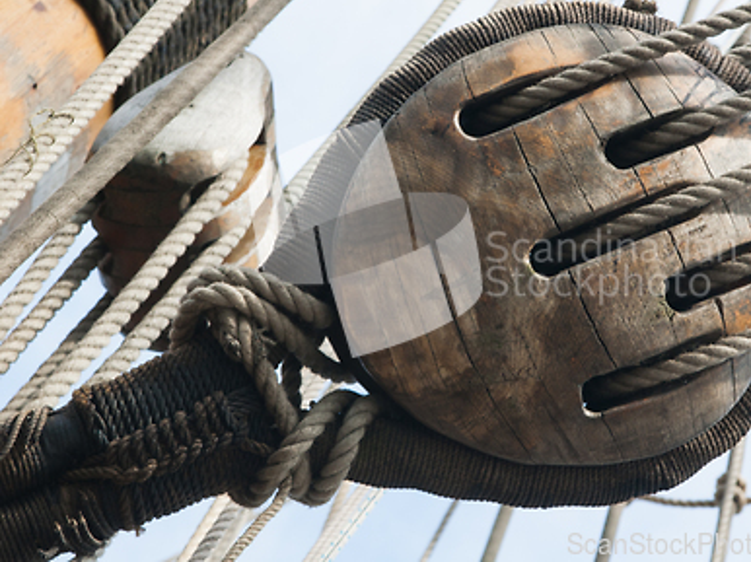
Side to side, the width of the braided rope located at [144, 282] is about 2.0 cm.
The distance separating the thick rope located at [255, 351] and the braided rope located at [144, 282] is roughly 27.9 cm.
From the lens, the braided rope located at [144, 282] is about 128.9 cm away.
